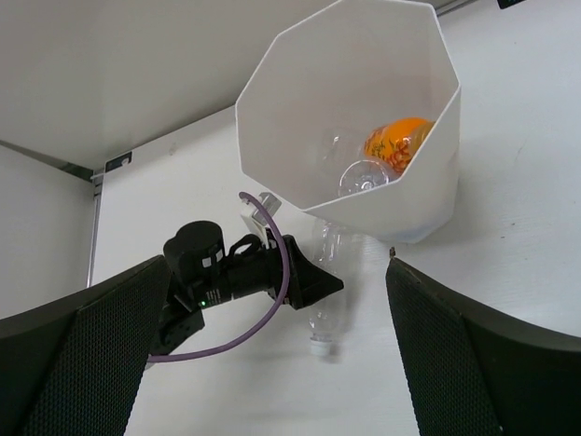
How far away from the viewer does the tall white bin @ (273, 131) sit? 42.3 centimetres
ok so the short orange bottle @ (400, 142) and the point at (103, 170), which one is further away from the camera in this shot the point at (103, 170)
What is the distance between the point at (18, 407) and the short orange bottle @ (400, 142), measured point to point? 37.7 centimetres
the depth at the point at (18, 407)? 7.0 centimetres
